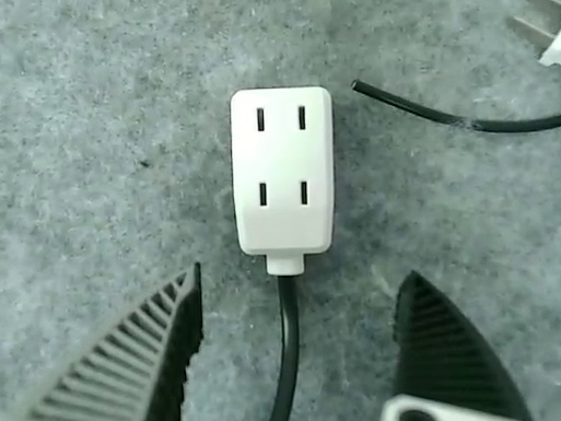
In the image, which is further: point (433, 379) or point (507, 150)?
point (507, 150)

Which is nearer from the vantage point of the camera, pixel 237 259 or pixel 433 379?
pixel 433 379

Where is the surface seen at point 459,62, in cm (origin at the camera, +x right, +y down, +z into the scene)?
(6.2, -5.1, 17.3)

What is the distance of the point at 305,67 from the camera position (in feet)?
0.557

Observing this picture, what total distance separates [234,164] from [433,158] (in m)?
0.070

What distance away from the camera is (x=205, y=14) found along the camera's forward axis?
16.9cm

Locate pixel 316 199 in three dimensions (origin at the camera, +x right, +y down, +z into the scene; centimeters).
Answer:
(1.0, -0.3, 14.4)

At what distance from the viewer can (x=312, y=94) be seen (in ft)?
0.467

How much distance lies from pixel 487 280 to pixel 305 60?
9.5 cm

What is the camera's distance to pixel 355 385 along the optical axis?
0.163 meters

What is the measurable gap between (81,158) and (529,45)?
15.9 cm

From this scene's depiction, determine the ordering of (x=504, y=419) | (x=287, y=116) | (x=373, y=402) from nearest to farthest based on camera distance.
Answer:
1. (x=504, y=419)
2. (x=287, y=116)
3. (x=373, y=402)

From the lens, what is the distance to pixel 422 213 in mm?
168

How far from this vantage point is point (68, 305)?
15.9cm

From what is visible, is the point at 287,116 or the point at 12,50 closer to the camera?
the point at 287,116

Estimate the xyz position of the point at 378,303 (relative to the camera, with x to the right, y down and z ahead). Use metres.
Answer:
(0.032, 0.030, 0.165)

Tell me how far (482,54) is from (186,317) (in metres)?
0.137

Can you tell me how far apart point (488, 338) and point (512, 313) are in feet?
0.038

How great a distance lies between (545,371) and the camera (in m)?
0.167

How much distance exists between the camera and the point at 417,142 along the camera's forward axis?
170 millimetres

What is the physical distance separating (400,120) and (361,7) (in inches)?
1.67

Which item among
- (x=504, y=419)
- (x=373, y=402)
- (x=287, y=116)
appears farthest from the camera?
(x=373, y=402)

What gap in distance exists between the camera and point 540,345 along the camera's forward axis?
167mm
